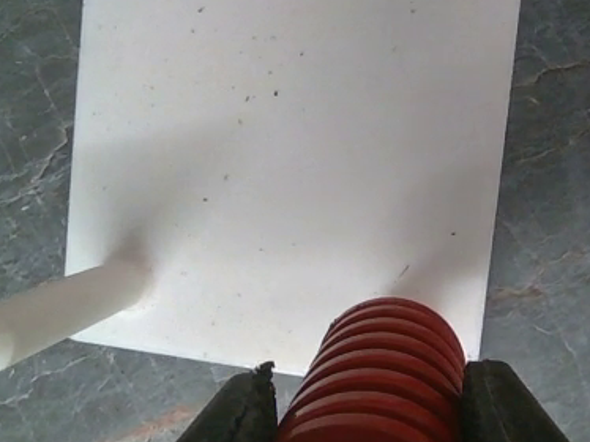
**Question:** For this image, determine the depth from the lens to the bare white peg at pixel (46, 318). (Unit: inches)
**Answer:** approx. 5.4 inches

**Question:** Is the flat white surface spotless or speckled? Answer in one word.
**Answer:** Speckled

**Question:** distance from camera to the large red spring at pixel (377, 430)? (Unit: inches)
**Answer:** approx. 3.1 inches

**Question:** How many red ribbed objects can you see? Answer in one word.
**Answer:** One

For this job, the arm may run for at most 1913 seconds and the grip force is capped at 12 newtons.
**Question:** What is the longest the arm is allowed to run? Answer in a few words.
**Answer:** 1913 seconds

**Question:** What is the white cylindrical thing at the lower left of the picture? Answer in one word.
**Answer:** Peg

